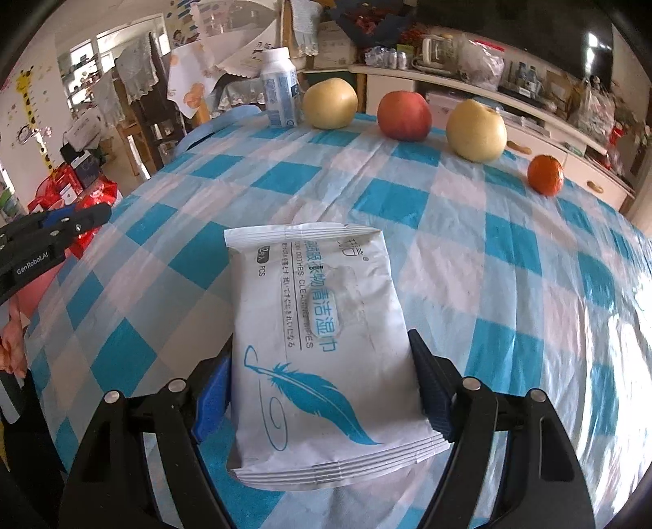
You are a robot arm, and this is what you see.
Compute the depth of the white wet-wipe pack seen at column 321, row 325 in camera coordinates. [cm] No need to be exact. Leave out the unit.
10

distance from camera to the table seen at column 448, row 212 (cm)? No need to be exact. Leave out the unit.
19

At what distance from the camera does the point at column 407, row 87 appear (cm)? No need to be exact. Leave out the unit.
96

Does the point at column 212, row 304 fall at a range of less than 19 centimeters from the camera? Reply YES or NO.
YES

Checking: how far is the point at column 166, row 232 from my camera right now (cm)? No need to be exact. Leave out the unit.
20

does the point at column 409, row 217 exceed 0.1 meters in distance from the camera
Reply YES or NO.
YES

